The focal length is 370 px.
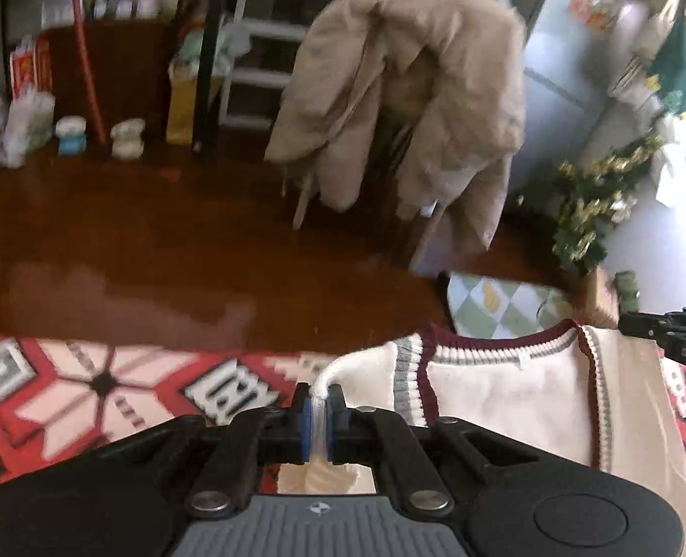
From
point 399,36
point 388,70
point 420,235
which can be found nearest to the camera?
point 399,36

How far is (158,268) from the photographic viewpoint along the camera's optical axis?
85.8cm

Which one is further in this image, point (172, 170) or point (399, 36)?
point (172, 170)

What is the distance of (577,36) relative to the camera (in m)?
0.912

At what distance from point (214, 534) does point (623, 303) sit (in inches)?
54.54

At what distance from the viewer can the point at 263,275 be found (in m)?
0.941

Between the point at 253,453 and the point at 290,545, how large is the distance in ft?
0.099

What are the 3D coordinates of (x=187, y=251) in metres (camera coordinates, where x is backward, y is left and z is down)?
(-0.923, 0.409, -0.077)

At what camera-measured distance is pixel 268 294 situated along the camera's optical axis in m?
0.903

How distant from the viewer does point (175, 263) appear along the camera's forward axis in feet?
2.906

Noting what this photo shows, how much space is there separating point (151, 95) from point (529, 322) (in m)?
1.474

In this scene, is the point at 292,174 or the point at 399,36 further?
the point at 292,174

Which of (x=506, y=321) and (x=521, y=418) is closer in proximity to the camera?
(x=521, y=418)

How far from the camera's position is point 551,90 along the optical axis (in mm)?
1083

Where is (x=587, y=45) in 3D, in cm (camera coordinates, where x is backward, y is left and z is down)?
(-93.1, -90.3, -87.0)

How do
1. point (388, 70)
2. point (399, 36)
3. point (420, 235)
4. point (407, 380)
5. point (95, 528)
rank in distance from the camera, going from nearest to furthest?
point (95, 528) < point (407, 380) < point (399, 36) < point (388, 70) < point (420, 235)

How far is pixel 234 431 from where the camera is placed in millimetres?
83

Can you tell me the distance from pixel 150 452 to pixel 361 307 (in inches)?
35.25

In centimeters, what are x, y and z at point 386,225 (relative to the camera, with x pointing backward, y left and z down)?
(-117.7, -14.1, -16.9)

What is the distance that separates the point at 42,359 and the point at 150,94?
1251 mm

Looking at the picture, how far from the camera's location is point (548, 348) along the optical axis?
0.249 metres

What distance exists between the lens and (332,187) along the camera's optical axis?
2.968 ft

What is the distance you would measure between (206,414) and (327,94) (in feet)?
2.245
